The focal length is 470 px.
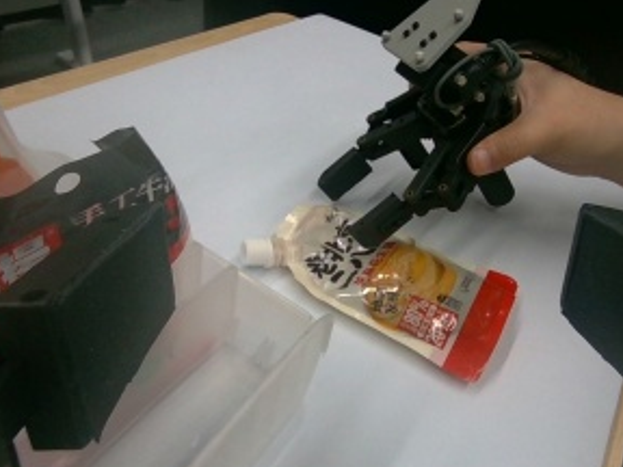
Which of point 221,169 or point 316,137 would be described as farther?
point 316,137

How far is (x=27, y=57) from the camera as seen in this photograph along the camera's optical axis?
73.91 inches

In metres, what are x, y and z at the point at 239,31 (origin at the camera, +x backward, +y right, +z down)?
(-0.660, -0.100, -0.281)

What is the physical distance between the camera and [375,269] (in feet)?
1.00

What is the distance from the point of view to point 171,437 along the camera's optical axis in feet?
0.75

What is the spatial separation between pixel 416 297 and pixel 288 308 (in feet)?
0.31

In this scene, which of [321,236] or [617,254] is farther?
[321,236]

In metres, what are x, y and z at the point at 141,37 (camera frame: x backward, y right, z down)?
(-2.107, -0.742, -0.859)

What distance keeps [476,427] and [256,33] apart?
54.2cm

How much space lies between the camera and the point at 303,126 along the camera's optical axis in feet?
1.49

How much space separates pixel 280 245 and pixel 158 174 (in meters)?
0.14

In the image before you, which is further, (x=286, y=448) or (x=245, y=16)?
(x=245, y=16)

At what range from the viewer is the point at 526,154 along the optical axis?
28.7 centimetres

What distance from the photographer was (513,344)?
0.29m

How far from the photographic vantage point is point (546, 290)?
0.33m

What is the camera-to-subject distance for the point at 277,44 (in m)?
0.60

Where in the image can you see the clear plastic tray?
(236,379)

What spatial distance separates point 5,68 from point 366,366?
2.04 meters
